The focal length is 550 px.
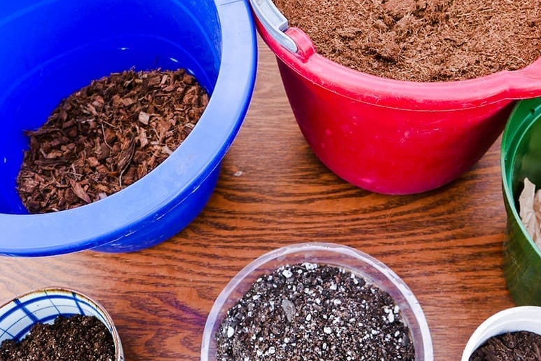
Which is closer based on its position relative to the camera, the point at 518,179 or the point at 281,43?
the point at 281,43

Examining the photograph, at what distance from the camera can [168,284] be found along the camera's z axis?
0.72m

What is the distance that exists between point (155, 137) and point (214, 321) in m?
0.28

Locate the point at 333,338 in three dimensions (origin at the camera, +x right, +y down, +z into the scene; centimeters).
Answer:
(7, 18, 64)

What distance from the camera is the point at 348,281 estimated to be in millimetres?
674

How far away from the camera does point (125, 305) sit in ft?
2.34

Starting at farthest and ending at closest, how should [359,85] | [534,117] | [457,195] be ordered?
[457,195] > [534,117] > [359,85]

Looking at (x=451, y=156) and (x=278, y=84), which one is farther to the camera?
(x=278, y=84)

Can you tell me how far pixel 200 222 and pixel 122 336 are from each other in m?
0.17

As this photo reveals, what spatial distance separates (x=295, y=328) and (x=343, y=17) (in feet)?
1.25

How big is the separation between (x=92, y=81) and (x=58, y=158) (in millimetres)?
145

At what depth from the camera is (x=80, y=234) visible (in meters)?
0.51

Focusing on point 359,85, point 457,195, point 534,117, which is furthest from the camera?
point 457,195

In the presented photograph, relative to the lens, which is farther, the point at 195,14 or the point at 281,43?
the point at 195,14

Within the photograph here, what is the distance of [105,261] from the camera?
29.3 inches

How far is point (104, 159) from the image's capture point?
795 mm

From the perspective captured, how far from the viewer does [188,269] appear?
28.8 inches

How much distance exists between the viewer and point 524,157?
26.3 inches

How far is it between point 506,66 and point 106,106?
0.57 meters

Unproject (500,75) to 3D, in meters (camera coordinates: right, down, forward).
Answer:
(0.23, -0.10, 0.53)

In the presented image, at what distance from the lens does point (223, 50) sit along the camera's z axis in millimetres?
577

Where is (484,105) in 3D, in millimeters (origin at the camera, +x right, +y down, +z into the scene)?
(218, -76, 544)

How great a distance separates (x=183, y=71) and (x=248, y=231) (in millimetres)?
266
